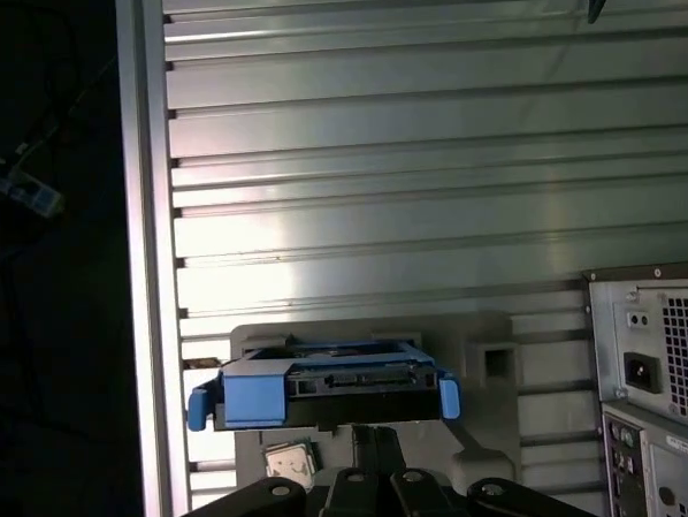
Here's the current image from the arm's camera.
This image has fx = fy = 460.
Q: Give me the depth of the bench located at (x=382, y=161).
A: About 36.5 cm from the camera.
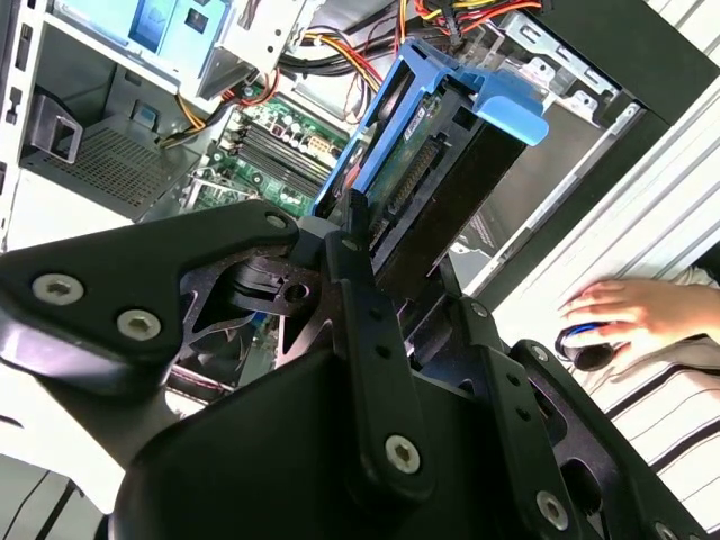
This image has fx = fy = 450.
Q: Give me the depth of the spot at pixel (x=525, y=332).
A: About 56.7 cm from the camera.
